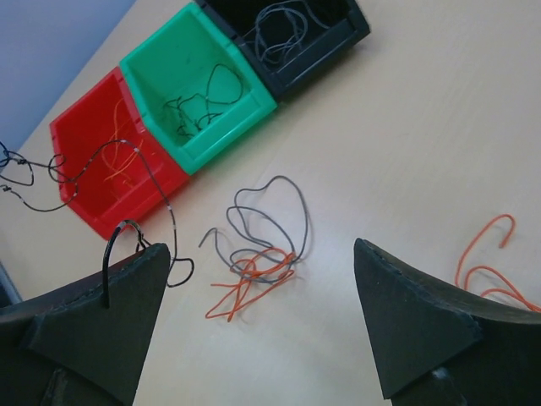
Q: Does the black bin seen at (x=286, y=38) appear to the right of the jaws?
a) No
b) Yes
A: b)
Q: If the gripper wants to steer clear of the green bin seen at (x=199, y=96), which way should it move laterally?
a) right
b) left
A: a)
